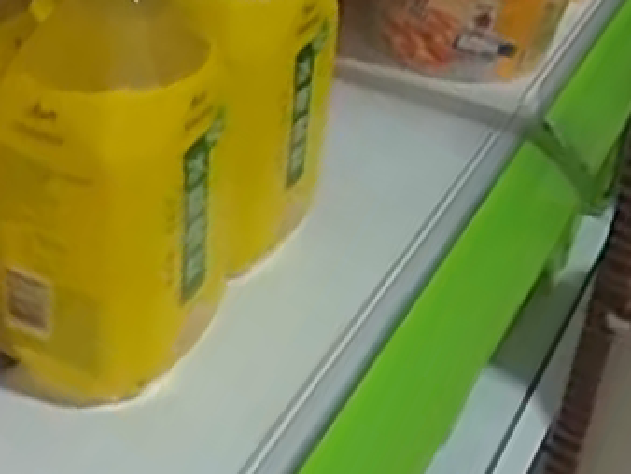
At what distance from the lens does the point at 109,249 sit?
476mm

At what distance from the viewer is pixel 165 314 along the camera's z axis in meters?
0.507

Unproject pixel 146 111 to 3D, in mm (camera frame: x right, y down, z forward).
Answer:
(-62, -46, 450)

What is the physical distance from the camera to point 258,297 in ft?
1.997

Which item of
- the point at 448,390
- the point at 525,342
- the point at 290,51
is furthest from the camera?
the point at 525,342

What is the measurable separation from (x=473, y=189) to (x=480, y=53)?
92 millimetres

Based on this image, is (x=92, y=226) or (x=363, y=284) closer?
(x=92, y=226)

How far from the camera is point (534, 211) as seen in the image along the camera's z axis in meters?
0.769

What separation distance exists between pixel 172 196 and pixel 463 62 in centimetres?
35.1

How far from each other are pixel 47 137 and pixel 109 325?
9.0 cm

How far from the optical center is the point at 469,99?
0.772 metres

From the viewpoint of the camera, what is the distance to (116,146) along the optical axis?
45.1 centimetres

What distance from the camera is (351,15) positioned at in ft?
2.555

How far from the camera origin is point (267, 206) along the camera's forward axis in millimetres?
589

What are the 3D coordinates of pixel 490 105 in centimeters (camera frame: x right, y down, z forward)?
(10.6, -8.0, 76.9)

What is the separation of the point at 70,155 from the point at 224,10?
10.7cm

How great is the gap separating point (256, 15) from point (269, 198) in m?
0.097

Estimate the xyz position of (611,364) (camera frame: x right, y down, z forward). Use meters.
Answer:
(0.185, 0.080, 0.808)

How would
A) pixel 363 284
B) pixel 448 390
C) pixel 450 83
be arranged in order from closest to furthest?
pixel 363 284, pixel 450 83, pixel 448 390

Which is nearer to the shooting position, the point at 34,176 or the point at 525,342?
the point at 34,176

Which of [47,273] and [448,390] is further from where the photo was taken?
[448,390]

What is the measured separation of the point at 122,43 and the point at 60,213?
0.069 metres

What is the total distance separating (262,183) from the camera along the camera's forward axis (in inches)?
22.72
